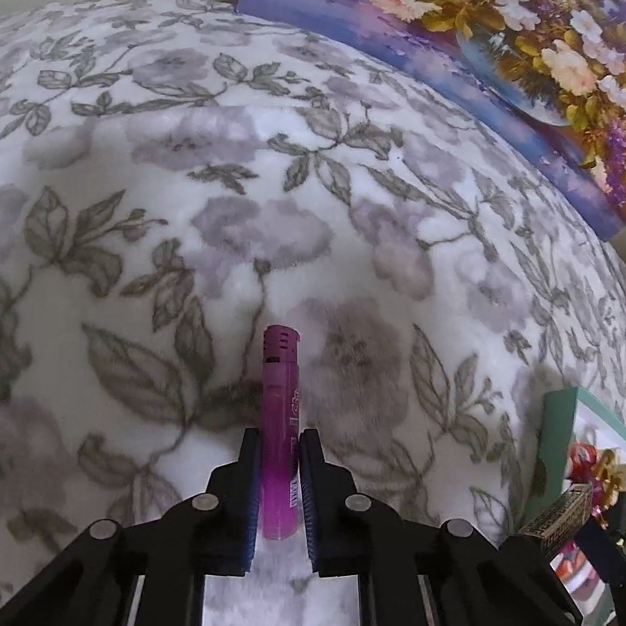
On the screen, to get to the floral cloth at (79, 221), which vertical direction does the purple lighter at (281, 341) need to take?
Options: down | up

up

Is the purple lighter at (281, 341) sitting left or right of the floral cloth at (79, 221) in the photo?
Options: left | right

right

Looking at the gripper camera image, is the purple lighter at (281, 341) wider than 3 centimeters?
Options: No | Yes

No

